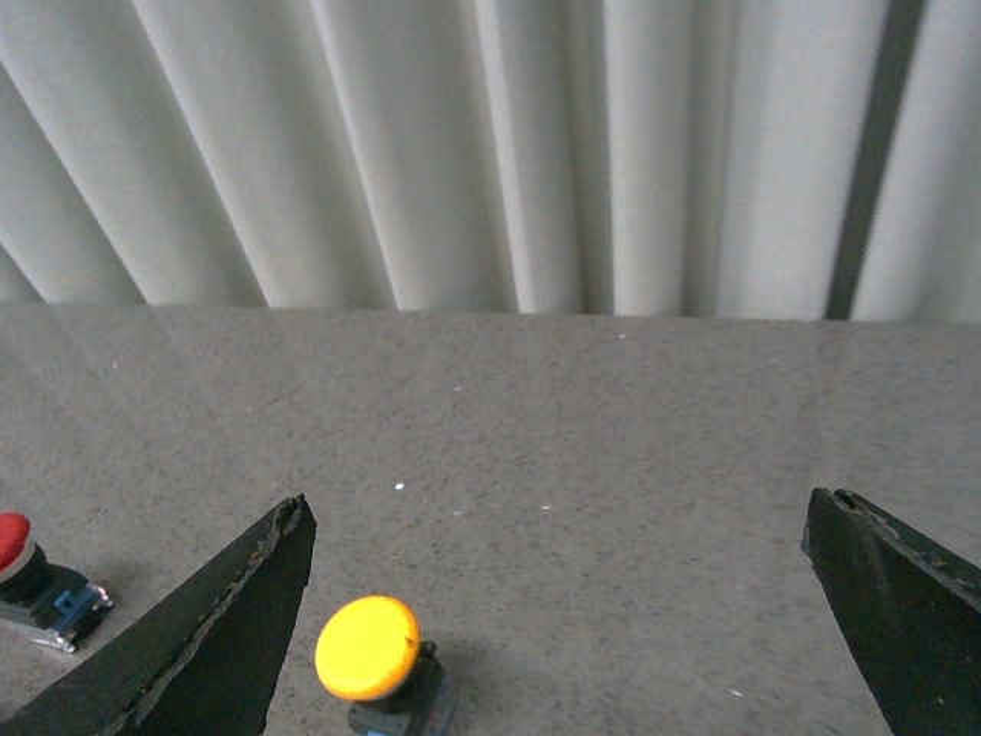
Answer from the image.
**Question for the scene: gripper goes 9 centimetres ahead in its facing direction — is the yellow button at (370, 649) still beyond it?**
No.

**How far apart sideways are the gripper tips and the yellow button at (370, 649), and in what direction? Reply in plain English.**
To line the gripper up with the yellow button at (370, 649), it needs to move 5.2 centimetres to the left.

**Up or down from the gripper's aim in the wrist cam: how far to the yellow button at (370, 649)? Reply in plain English.**
Viewed through the wrist-mounted camera, the yellow button at (370, 649) is displaced vertically from the gripper's boresight by 12.7 centimetres down.

